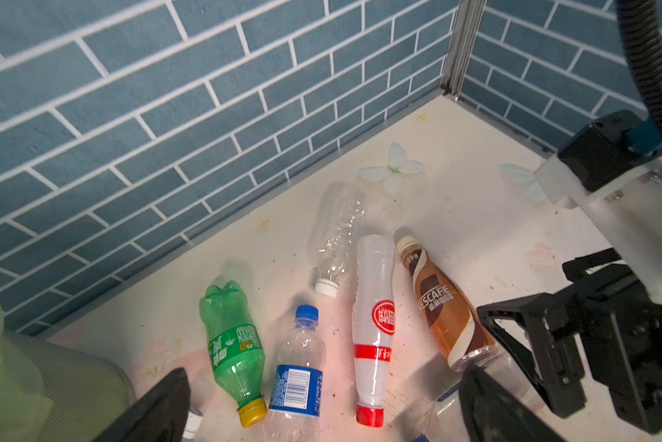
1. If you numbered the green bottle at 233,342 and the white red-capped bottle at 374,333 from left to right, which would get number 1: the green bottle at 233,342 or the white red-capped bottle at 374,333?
the green bottle
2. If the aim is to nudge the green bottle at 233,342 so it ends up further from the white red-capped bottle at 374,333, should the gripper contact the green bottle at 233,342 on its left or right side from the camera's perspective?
right
